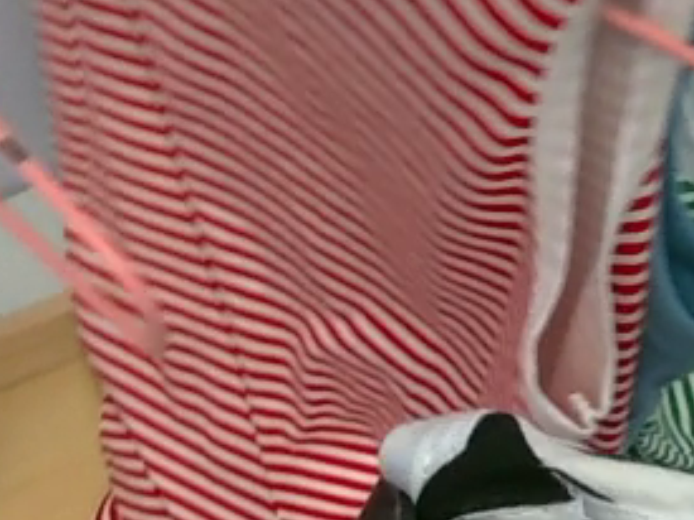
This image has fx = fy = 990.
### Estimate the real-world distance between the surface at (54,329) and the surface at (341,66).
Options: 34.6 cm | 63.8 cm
34.6 cm

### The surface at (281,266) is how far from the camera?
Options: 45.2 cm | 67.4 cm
45.2 cm

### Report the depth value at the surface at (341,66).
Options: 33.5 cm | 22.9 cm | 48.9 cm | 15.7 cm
33.5 cm

